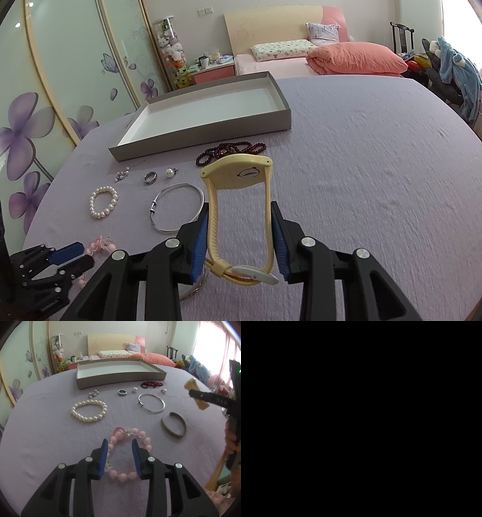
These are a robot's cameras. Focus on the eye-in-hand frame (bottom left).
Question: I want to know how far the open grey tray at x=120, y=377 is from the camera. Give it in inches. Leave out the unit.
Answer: 10.2

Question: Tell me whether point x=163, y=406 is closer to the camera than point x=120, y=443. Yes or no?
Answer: No

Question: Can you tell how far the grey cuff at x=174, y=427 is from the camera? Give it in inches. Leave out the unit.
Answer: 6.7

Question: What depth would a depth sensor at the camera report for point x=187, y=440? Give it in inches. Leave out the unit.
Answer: 6.0

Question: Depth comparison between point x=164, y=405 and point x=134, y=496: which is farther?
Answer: point x=164, y=405

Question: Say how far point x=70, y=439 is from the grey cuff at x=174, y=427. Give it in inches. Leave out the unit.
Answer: 8.0

